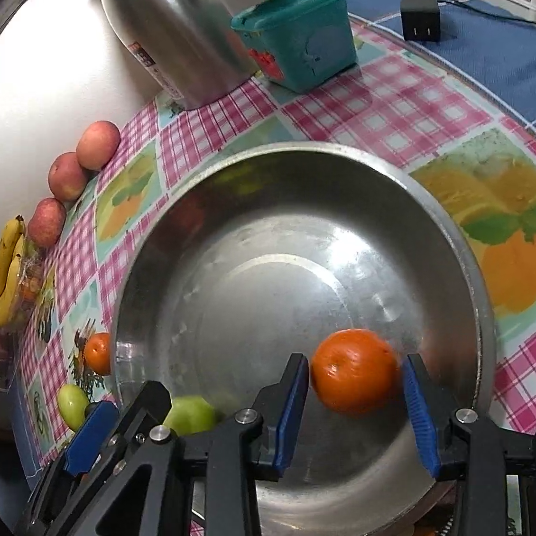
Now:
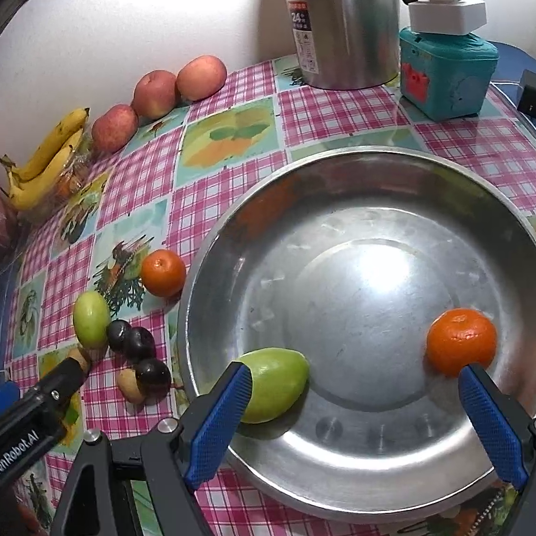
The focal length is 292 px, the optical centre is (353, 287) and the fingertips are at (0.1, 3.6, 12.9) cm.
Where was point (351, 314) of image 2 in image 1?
[250, 348]
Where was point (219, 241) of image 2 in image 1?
[123, 314]
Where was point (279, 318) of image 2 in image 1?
[193, 369]
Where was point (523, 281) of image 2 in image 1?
[422, 257]
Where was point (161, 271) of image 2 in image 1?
[97, 355]
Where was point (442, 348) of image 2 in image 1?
[322, 386]
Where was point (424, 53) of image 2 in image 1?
[253, 32]
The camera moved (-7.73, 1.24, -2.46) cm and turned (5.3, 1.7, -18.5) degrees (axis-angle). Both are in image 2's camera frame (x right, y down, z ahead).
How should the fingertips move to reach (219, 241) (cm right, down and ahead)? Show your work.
Match in image 1: (123, 314)
Lens distortion: too large to triangulate
Estimated depth ≈ 17.6 cm
Right of the camera ≈ -8.8 cm
Down from the camera ≈ -3.0 cm
Offset = (right, down, depth) − fingertips = (-8.8, -3.0, 17.6) − (0.1, 3.6, 12.9) = (-8.9, -6.6, 4.7) cm
Between the fingers? no
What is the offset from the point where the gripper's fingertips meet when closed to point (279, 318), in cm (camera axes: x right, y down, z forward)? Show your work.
Match in image 1: (193, 369)
Lens distortion: too large to triangulate
Estimated depth ≈ 18.4 cm
Right of the camera = (x − centre x) × depth / focal length = (279 − 353) × 18.4 / 292 = -4.7 cm
Down from the camera = (y − centre y) × depth / focal length = (318 − 287) × 18.4 / 292 = 2.0 cm
Offset = (right, down, depth) − fingertips = (-4.7, 2.0, 18.4) − (0.1, 3.6, 12.9) = (-4.8, -1.6, 5.5) cm
Between the fingers? no
